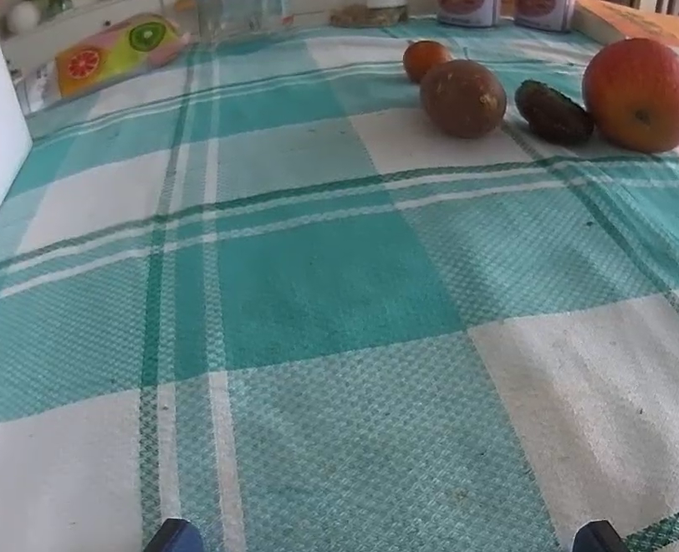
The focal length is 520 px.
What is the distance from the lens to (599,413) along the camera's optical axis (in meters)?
0.126

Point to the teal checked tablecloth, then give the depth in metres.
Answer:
(390, 304), 0.165 metres

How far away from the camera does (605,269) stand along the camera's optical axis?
175 mm

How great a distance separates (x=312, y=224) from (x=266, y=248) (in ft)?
0.071

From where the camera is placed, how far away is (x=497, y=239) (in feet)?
0.617

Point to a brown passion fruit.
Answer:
[463,98]

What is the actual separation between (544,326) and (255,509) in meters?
0.103

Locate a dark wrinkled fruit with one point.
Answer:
(554, 111)

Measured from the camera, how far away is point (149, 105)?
1.135ft

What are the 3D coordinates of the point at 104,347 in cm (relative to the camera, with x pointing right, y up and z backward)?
(-8.0, -2.1, -16.2)

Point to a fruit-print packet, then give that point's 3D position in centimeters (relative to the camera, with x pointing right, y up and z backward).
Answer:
(113, 51), at (-20.0, 20.8, -39.9)

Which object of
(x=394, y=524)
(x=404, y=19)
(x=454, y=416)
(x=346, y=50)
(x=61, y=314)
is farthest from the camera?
(x=404, y=19)

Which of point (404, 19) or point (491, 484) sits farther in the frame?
point (404, 19)

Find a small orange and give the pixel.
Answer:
(426, 61)

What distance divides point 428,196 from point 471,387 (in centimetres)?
10.0

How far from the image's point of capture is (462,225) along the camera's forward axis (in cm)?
19.6

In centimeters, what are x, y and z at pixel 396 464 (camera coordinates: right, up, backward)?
(1.4, -4.7, -12.1)

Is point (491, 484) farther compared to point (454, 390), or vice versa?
point (454, 390)

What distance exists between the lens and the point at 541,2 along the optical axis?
0.458 metres

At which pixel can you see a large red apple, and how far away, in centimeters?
(642,94), 22.3 centimeters

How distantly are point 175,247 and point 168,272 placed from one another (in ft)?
0.050

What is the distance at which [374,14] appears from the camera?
0.464 metres

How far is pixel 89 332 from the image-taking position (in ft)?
0.556
